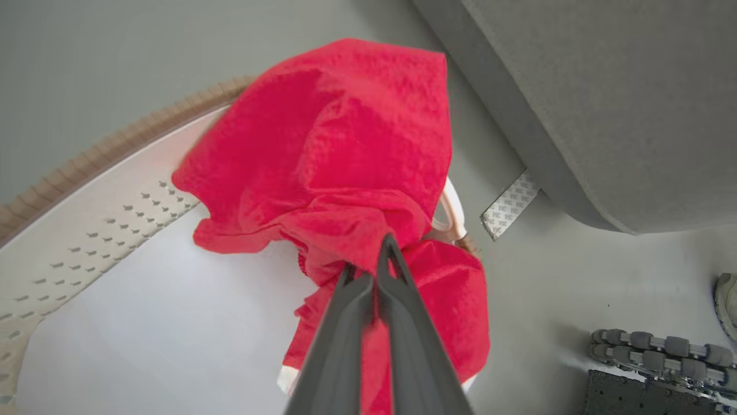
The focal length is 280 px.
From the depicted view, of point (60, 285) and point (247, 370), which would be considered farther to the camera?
point (247, 370)

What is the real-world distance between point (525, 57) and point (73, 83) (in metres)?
0.458

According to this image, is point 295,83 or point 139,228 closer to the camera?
point 295,83

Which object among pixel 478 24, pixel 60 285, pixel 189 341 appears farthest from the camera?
pixel 478 24

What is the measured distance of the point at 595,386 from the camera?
1.206ft

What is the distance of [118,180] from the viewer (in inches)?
6.14

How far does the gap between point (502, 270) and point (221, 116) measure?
0.380 metres

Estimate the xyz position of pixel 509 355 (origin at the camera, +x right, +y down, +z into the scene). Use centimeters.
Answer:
(19.0, 18.4, 37.3)

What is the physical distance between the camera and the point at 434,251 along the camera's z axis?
6.87 inches

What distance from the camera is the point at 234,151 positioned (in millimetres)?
174

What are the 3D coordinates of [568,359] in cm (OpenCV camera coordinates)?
(29.5, 20.7, 40.3)

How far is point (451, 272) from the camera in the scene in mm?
168

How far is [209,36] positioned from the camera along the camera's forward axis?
318mm

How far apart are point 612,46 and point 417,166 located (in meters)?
0.220

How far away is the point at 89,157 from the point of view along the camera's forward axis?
13.7 cm

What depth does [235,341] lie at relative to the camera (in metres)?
0.225

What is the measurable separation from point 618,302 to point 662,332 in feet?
0.424

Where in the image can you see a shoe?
(726,300)
